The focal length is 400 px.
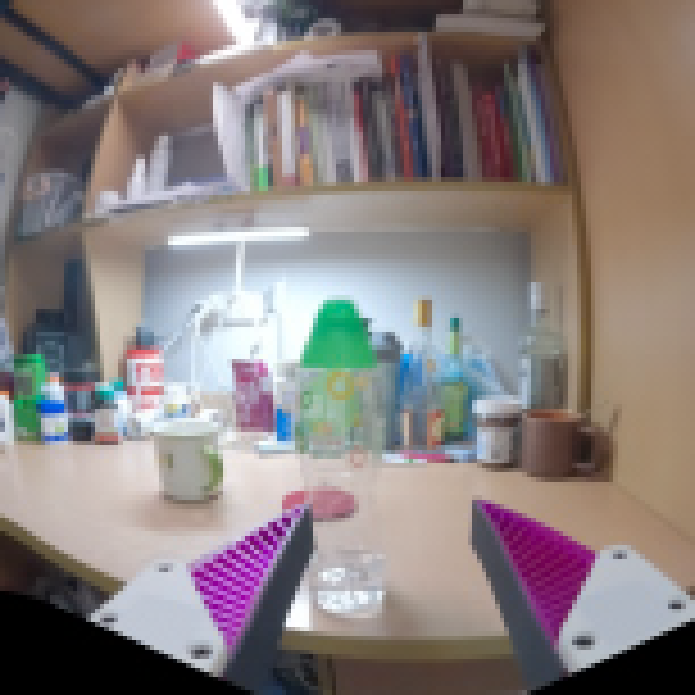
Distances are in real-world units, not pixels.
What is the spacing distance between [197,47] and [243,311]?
2.489ft

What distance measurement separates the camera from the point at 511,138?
62.8 centimetres

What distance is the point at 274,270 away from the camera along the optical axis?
3.370 feet

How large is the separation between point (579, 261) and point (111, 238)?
98.3 cm

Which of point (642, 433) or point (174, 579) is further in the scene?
point (642, 433)

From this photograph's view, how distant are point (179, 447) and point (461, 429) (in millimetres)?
506

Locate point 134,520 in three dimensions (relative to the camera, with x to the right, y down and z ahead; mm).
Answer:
(-252, 195, 377)

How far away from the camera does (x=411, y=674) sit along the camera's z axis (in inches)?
14.35

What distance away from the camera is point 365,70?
637 millimetres

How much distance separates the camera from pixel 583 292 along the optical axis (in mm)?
565

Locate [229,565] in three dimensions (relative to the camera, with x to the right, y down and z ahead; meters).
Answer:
(-0.036, 0.063, 0.100)

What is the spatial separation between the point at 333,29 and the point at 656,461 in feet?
3.11

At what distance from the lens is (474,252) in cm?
93.9

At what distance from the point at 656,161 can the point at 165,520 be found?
712 millimetres

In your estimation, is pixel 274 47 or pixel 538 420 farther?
pixel 274 47

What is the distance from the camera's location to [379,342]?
0.69m

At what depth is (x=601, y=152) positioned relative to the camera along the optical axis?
18.25 inches

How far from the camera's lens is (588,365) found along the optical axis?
566 mm

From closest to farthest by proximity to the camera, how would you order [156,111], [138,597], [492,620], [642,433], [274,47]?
[138,597]
[492,620]
[642,433]
[274,47]
[156,111]

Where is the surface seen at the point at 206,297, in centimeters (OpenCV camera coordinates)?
(-39.3, -13.8, 105.2)

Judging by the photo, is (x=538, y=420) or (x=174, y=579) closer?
(x=174, y=579)

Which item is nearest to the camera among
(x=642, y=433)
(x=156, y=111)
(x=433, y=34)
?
(x=642, y=433)

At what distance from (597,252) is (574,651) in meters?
0.63
